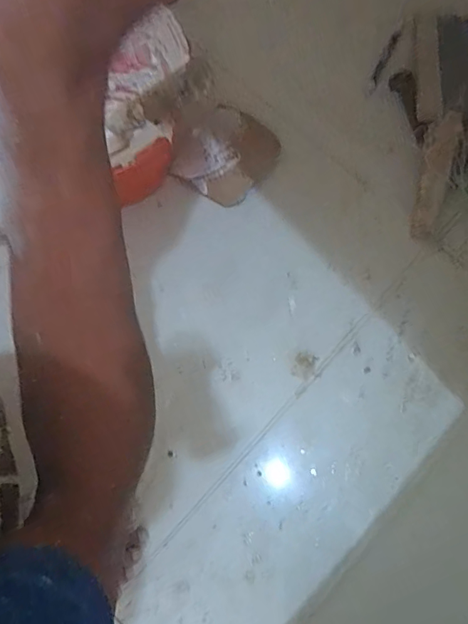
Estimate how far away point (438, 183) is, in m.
0.610
